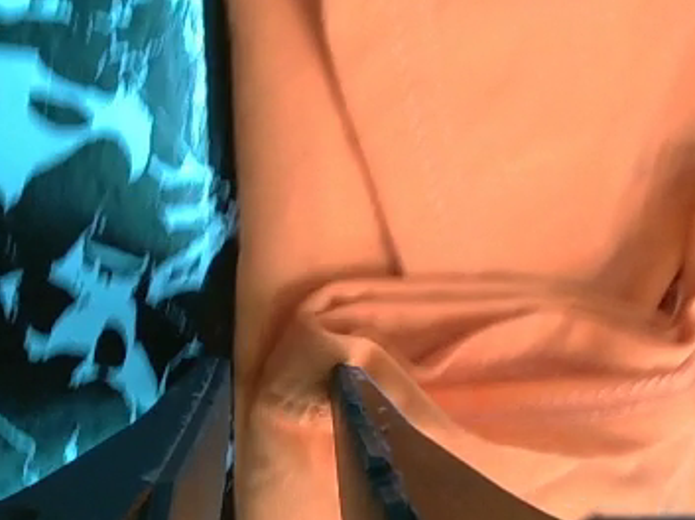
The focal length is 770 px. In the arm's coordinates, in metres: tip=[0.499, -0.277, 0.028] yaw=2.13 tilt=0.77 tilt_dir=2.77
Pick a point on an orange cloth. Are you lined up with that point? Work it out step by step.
Orange cloth: pixel (534, 26)
Going straight down, the gripper lands at: (276, 378)
Gap right in the picture ≈ 0.058 m
Gap up in the picture ≈ 0.063 m
Picture right, in the arm's axes = (cos(yaw), sin(yaw)) = (cos(2.13), sin(2.13)) = (-0.531, 0.848)
Picture up, in the arm's axes = (-sin(yaw), cos(yaw)) = (-0.848, -0.531)
Move = gap right × picture right + gap up × picture up = 0.058 × (-0.531, 0.848) + 0.063 × (-0.848, -0.531) = (-0.084, 0.016) m
Goal = tip + move = (0.499, -0.277) + (-0.084, 0.016) = (0.415, -0.261) m
Length of the move = √((-0.084)² + 0.016²) = 0.086 m
Lined up (within 0.02 m)? 0.086 ≥ 0.02, so no
